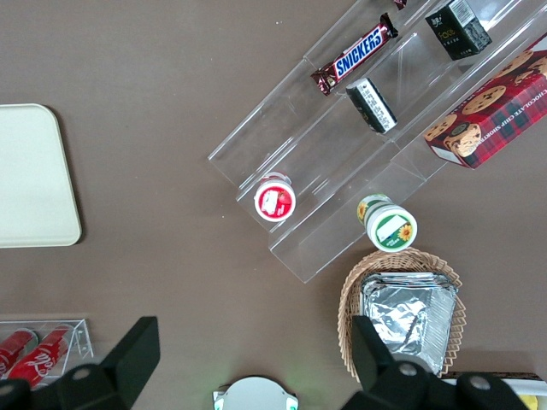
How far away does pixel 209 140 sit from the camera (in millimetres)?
582

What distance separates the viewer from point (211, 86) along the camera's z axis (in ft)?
1.830

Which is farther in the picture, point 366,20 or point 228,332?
point 228,332

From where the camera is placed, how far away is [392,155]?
0.536 metres

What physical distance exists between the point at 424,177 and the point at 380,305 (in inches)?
10.28

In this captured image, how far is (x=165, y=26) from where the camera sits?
0.531 metres

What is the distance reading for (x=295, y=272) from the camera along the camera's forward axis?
538mm

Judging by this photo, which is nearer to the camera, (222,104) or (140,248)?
(222,104)

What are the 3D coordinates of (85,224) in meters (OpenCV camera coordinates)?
(-0.355, 0.040, 0.625)

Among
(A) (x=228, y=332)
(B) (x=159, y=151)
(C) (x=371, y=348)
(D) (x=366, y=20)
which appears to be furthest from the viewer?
(A) (x=228, y=332)

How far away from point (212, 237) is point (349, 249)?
260mm

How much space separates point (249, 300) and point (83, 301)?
1.081 ft

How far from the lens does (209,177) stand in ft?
1.967

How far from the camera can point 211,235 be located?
62.9 cm

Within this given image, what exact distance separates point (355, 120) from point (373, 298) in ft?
1.021

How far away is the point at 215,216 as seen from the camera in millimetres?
619

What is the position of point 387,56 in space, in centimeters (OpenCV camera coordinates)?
(16.5, -22.2, 51.8)

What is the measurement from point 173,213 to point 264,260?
0.621ft

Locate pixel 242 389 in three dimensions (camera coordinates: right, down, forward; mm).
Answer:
(-76, 388, 707)

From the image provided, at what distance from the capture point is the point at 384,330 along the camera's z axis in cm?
61.8

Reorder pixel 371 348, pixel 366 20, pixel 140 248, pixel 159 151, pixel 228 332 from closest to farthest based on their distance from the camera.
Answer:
pixel 371 348
pixel 366 20
pixel 159 151
pixel 140 248
pixel 228 332

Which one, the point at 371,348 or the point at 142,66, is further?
the point at 142,66

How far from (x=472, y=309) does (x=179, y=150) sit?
63.7 cm
